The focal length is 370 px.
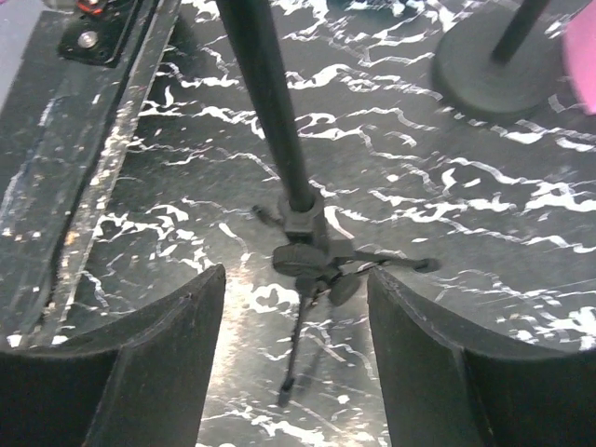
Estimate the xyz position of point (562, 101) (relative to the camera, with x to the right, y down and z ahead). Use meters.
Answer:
(0.236, -0.113, 0.324)

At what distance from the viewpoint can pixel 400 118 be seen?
0.336 m

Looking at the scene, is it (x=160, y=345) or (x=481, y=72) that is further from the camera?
(x=481, y=72)

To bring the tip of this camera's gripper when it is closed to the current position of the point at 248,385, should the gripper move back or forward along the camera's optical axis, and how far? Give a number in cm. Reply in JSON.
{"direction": "forward", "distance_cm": 14.7}

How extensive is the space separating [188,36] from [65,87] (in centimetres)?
14.2

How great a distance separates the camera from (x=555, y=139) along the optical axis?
12.46 inches

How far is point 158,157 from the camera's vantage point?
13.91 inches

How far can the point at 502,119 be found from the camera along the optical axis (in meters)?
0.321

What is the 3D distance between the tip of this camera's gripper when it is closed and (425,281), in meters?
0.187

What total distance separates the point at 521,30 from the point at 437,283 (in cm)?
21.0

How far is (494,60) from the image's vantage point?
0.319 m

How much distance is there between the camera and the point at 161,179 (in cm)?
34.7

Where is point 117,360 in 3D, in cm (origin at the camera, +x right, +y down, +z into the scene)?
(-3.2, 2.3, 6.3)

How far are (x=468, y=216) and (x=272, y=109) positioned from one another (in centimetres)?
26.6

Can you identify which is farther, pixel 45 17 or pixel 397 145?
pixel 45 17

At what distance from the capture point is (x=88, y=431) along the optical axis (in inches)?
2.35

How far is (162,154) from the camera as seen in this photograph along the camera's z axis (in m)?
0.354

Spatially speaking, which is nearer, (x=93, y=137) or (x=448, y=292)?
(x=448, y=292)

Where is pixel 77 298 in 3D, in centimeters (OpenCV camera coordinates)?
(-20.1, 6.5, 32.9)

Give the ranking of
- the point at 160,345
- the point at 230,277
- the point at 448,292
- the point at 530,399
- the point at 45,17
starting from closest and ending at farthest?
1. the point at 530,399
2. the point at 160,345
3. the point at 448,292
4. the point at 230,277
5. the point at 45,17

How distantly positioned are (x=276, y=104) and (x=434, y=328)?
6.6 cm

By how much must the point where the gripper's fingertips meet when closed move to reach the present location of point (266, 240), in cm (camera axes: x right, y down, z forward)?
(-2.6, -0.8, 17.3)

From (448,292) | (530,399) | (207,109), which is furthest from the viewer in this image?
(207,109)

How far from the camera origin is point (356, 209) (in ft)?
1.051

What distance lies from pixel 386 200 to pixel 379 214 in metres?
0.014

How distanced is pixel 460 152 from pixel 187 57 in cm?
28.6

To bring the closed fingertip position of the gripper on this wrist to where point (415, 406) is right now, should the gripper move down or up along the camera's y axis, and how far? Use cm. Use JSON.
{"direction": "down", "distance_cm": 2.5}
